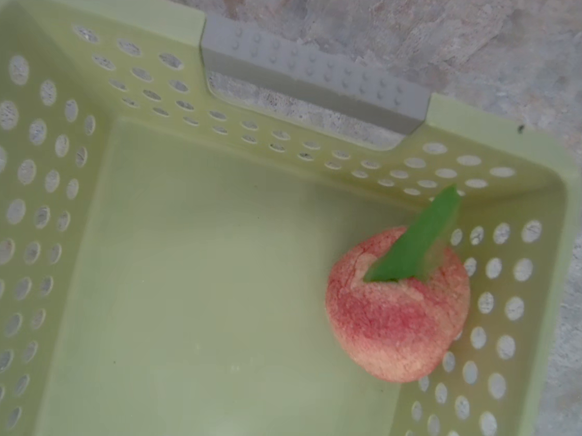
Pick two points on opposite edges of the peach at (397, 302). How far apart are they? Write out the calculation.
True size ≈ 6.1 cm
Edges: (338, 261), (454, 341)
Size in pixels = √((454 - 338)² + (341 - 261)²) = 141 px
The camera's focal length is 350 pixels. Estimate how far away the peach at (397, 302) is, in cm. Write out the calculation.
Depth = focal length · true size / size in pixels = 350 · 6.1 / 141 = 15.1 cm
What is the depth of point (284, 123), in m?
0.154
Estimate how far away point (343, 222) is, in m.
0.207
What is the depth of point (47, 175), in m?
0.150
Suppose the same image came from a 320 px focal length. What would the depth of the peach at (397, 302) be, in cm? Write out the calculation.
Depth = focal length · true size / size in pixels = 320 · 6.1 / 141 = 13.8 cm
